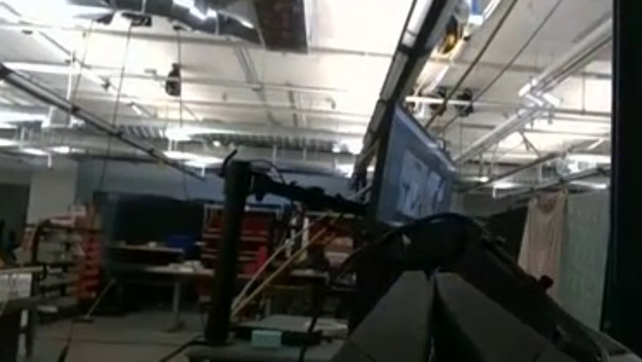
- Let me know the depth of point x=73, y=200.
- I'd estimate 5.20 meters.
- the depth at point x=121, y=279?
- About 5.10 meters from the camera.
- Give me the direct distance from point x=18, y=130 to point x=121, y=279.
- Looks like 1.58 meters.
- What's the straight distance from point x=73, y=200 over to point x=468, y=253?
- I get 5.24 meters.
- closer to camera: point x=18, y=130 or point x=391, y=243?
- The nearer one is point x=391, y=243.
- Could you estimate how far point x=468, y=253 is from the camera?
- Somewhere near 0.50 meters.
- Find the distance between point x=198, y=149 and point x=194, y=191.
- 0.39 meters
